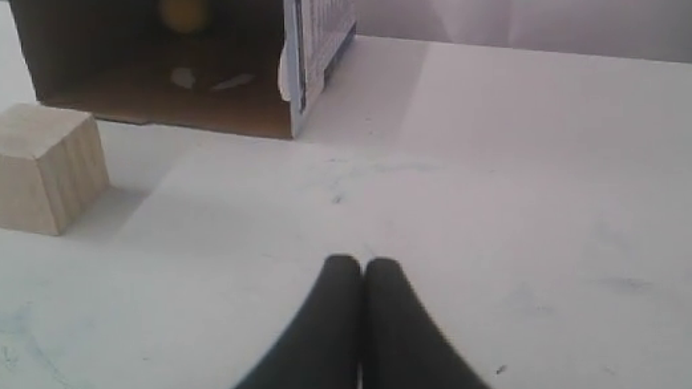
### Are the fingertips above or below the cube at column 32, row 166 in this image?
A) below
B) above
A

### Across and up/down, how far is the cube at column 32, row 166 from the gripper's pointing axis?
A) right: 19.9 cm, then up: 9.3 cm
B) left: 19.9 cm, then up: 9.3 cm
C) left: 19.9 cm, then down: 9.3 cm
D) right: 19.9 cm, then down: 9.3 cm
C

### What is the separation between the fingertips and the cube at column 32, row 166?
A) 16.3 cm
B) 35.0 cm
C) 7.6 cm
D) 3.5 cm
B

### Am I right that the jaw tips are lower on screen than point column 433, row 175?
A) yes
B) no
A

